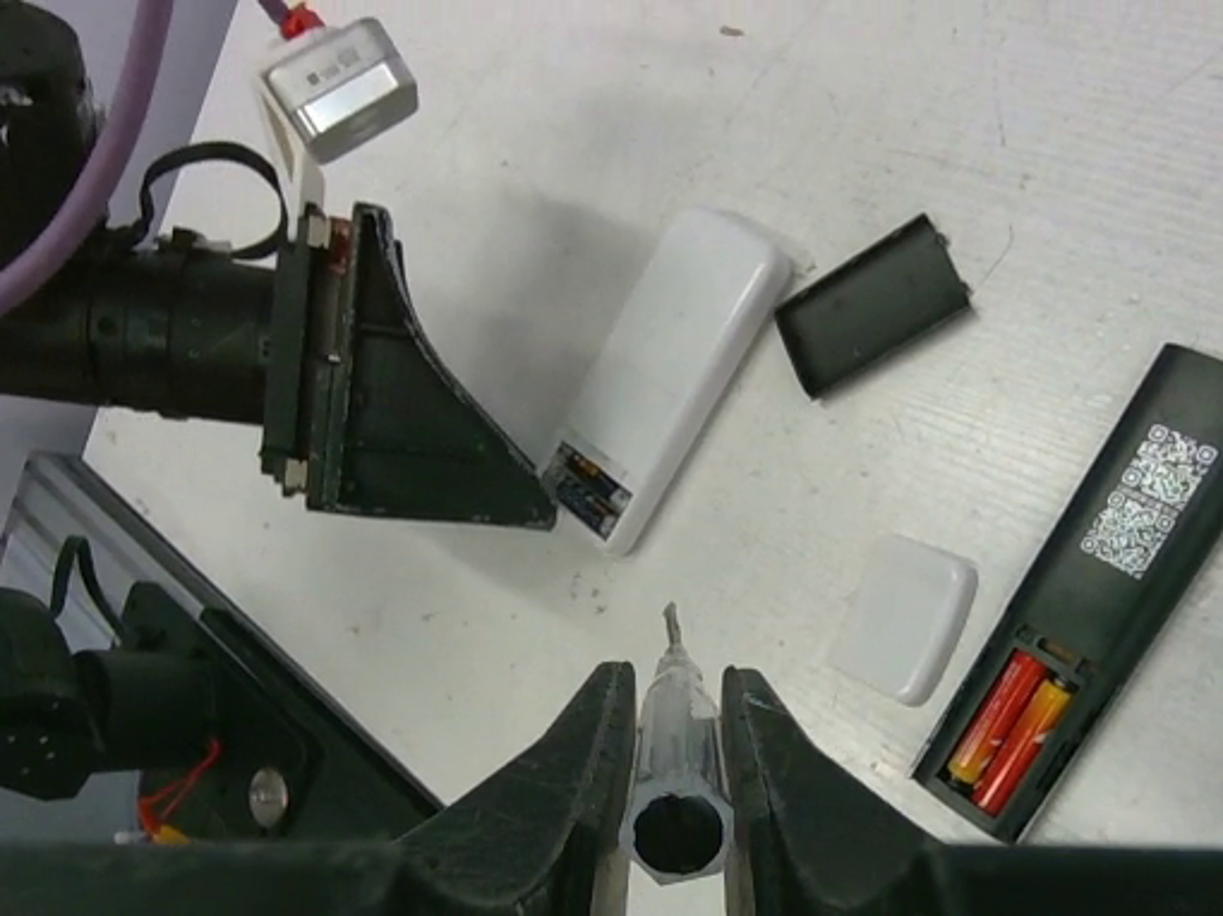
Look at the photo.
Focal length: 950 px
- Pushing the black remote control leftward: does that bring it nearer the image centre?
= yes
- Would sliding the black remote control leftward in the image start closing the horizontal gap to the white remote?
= yes
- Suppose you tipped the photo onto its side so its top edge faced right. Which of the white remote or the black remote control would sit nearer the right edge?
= the white remote
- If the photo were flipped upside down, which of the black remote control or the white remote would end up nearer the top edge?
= the black remote control
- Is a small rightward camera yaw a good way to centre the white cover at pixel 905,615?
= yes
